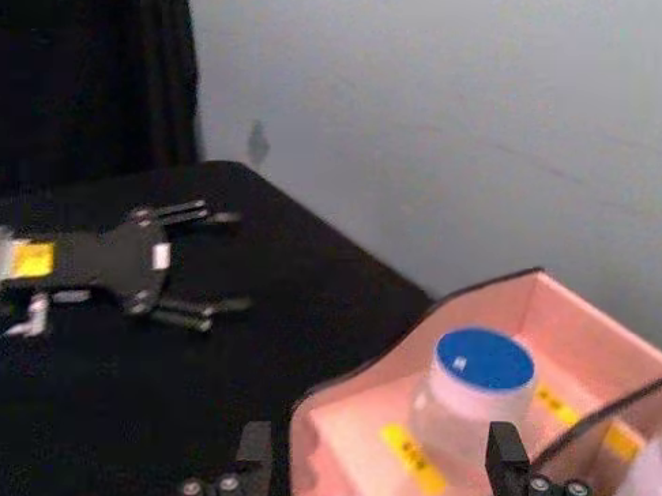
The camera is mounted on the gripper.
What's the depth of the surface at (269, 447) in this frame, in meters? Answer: 0.149
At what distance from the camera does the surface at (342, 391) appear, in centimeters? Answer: 32.2
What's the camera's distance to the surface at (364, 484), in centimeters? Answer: 27.4
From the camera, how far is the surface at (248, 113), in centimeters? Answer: 82.4
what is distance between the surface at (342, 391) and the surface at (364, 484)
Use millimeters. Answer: 61
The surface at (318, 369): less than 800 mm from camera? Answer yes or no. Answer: Yes.
